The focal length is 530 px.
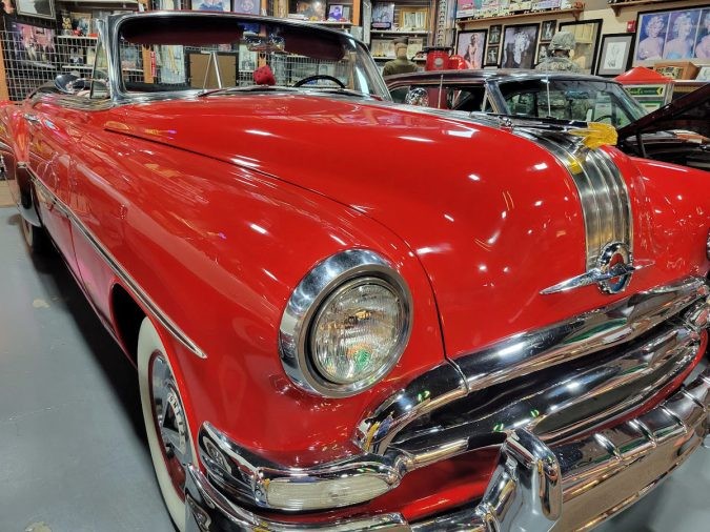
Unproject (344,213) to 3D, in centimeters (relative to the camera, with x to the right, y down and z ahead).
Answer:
(-2, -10, 102)

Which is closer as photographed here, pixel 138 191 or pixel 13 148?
pixel 138 191

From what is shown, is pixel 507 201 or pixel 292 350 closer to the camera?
pixel 292 350

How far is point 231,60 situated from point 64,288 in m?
1.57

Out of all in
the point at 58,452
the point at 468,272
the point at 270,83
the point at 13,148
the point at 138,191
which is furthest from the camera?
the point at 13,148

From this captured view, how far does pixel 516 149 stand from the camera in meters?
1.19

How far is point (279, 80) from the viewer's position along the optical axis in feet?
8.04

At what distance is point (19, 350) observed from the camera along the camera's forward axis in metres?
2.21

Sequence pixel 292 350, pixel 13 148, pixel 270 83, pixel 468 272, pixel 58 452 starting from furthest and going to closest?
pixel 13 148 → pixel 270 83 → pixel 58 452 → pixel 468 272 → pixel 292 350

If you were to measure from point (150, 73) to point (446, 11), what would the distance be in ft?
18.6

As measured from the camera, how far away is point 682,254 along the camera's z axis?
140 cm

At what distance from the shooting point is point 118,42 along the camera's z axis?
1.88 m

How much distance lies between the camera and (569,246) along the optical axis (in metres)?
1.11

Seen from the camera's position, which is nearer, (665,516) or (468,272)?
(468,272)

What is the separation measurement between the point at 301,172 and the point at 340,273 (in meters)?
0.50

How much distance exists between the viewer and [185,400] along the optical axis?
1.01 m

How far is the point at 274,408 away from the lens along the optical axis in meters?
0.85

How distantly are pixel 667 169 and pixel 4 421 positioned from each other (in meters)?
2.28

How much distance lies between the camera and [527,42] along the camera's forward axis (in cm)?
648

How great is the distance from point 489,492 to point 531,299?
0.38 m

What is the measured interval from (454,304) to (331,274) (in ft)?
0.94

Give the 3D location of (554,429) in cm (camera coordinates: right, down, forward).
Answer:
(39, 32, 104)

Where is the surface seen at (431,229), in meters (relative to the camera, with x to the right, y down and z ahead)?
(0.15, -0.07, 1.04)
